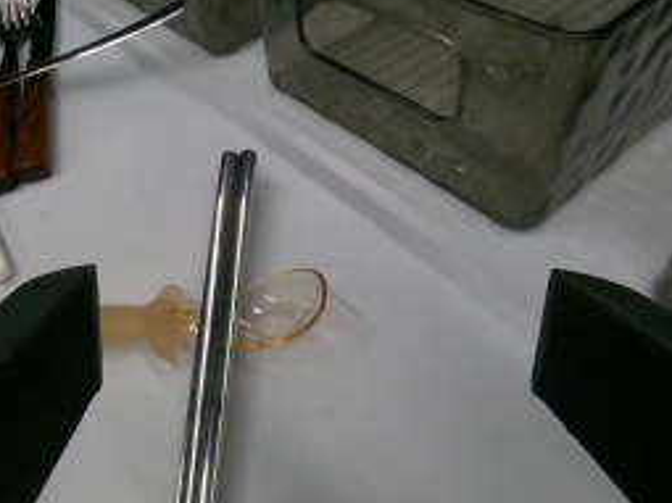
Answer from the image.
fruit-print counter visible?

no

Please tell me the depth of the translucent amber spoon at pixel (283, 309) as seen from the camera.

19.5 cm

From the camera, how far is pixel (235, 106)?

27.5 cm

